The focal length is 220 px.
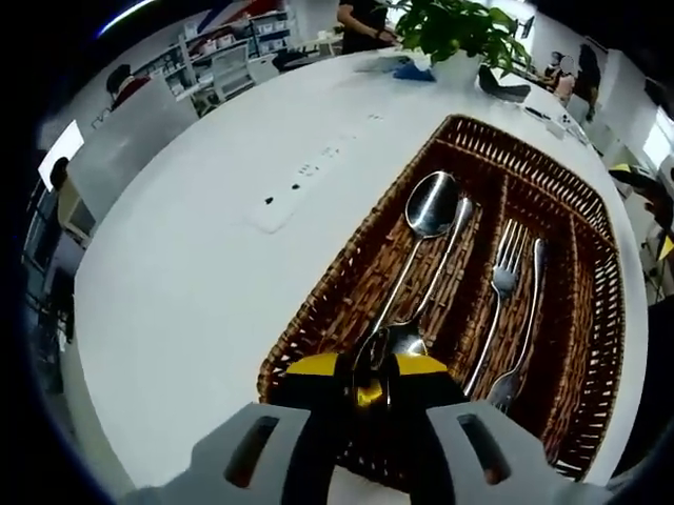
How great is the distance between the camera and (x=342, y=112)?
33.3 cm

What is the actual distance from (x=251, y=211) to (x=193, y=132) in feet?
1.601

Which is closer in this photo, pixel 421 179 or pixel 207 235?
pixel 421 179

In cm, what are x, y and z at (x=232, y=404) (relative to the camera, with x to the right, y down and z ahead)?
(-9.7, 11.3, 12.6)

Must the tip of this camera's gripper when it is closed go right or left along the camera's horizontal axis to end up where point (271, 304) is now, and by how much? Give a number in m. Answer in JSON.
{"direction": "left", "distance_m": 0.066}

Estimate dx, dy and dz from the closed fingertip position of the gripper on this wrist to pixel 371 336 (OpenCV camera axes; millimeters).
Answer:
(12, 0, 15)

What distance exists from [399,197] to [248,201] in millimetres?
172

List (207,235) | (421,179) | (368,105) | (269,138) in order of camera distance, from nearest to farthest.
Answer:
(421,179) < (207,235) < (269,138) < (368,105)

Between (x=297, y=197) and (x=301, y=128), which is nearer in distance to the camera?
(x=297, y=197)

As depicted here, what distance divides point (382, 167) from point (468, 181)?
96mm

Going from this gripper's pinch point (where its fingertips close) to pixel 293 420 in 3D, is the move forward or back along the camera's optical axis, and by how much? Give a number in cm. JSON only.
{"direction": "back", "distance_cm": 7.1}

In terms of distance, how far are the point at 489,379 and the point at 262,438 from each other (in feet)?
0.482

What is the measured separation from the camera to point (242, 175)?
256mm

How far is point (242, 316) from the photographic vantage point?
6.33 inches

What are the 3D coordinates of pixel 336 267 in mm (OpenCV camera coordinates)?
(-11, 5, 121)

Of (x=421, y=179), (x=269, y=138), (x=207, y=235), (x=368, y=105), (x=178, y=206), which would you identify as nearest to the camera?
(x=421, y=179)

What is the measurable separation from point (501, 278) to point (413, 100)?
0.398m

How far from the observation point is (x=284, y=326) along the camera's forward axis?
0.510 feet

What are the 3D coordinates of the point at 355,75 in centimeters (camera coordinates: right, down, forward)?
(-0.5, -54.7, 49.5)

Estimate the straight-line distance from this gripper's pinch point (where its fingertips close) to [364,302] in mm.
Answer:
39

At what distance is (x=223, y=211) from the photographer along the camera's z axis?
0.224 m

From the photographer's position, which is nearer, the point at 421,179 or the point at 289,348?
the point at 289,348

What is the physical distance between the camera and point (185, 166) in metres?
0.305

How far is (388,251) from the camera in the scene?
175 millimetres

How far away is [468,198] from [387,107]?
0.863ft

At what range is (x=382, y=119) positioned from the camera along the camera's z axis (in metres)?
0.308

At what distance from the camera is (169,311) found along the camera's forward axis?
0.164m
